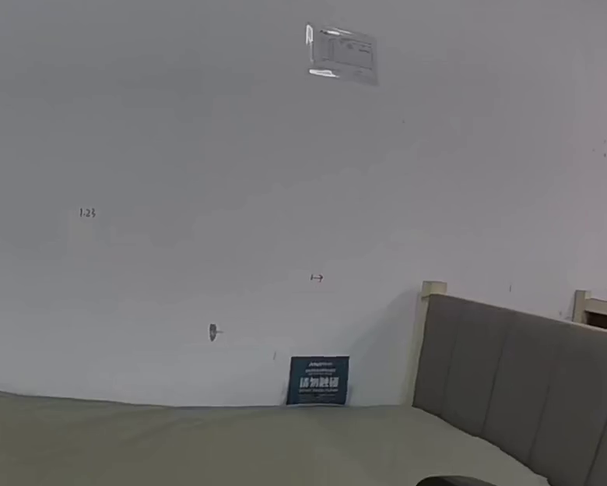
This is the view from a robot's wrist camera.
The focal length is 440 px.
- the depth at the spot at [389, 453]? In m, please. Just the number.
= 0.856
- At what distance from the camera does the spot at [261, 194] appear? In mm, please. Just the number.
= 1138
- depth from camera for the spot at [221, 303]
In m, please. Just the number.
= 1.104
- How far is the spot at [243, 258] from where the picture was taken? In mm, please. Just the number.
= 1123
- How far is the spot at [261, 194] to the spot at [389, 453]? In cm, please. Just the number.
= 68.7
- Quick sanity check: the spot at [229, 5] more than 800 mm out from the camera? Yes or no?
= yes
